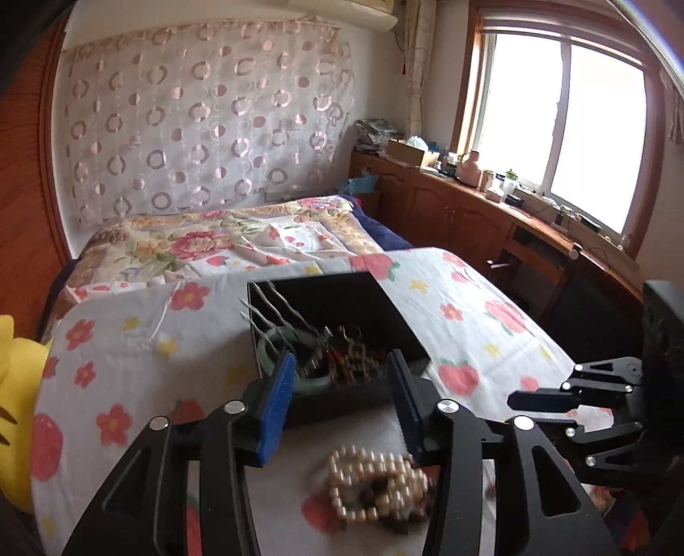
In terms of distance from the camera, does the open black jewelry box at [342, 300] exceed the surface at [422, 223]? (Y/N) N
whether the flowered sheet at [128, 342] is farther from the viewer than the surface at [178, 185]
(Y/N) N
the surface at [391, 97] vs the surface at [470, 118], which is further away the surface at [391, 97]
